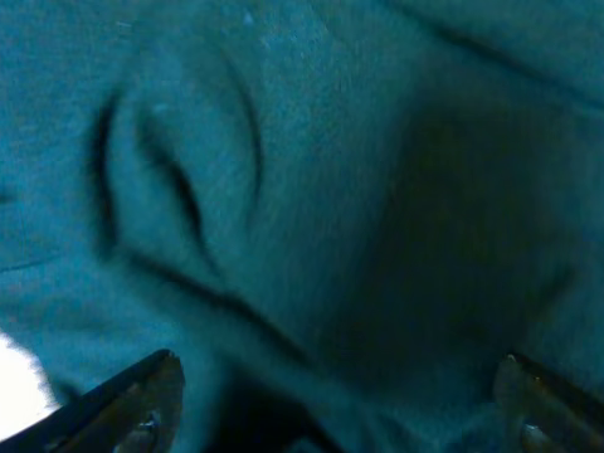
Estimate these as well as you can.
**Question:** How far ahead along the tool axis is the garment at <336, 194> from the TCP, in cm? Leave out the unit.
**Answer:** 3.0

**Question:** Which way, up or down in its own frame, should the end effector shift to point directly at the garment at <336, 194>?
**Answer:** up

